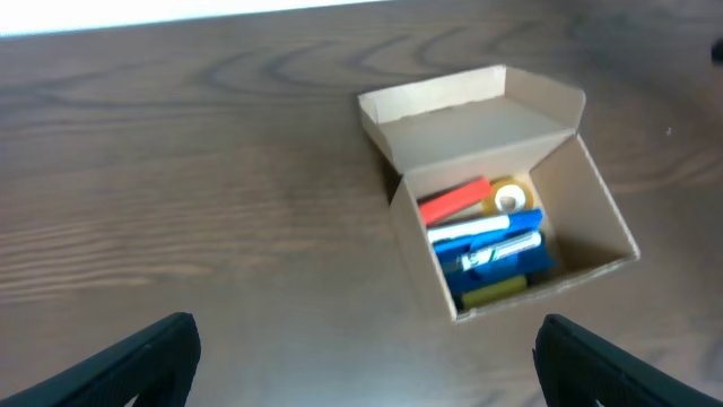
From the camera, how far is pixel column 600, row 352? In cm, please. 7.2
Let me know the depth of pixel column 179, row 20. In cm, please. 49.9
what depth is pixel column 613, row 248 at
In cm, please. 35.8
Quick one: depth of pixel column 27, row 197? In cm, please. 40.8
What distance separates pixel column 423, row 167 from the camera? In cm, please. 34.6
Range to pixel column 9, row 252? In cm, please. 38.8
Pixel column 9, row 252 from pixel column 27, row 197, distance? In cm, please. 6.3
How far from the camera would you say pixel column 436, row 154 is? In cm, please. 36.4
